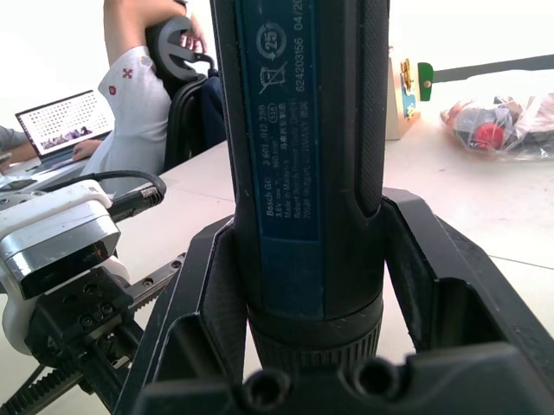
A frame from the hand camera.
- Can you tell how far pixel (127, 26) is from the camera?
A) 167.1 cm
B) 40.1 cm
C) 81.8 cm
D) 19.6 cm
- C
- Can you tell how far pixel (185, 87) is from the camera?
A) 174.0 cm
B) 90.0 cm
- B
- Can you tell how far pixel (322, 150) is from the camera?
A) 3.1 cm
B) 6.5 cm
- B
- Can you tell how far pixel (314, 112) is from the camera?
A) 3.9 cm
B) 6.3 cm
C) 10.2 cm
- B
